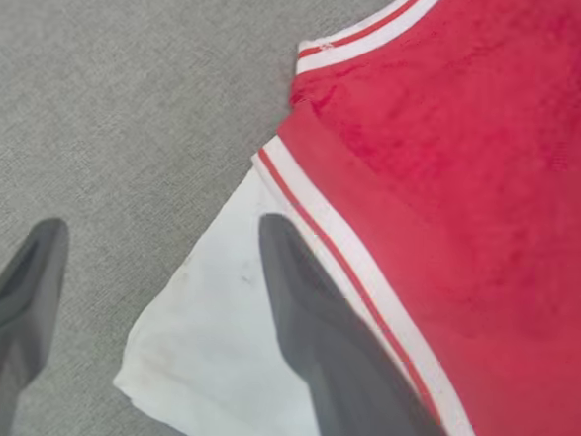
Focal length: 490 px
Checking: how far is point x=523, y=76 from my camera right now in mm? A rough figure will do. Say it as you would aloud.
two hundred forty-six millimetres
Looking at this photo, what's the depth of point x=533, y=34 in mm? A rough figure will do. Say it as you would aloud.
two hundred fifty millimetres
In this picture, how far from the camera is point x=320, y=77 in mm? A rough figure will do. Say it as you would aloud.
two hundred forty-nine millimetres
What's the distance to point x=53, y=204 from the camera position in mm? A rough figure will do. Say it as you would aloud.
two hundred thirty millimetres
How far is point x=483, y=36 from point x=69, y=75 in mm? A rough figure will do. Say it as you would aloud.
two hundred fourteen millimetres
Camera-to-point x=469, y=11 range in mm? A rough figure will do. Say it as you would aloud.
two hundred sixty millimetres
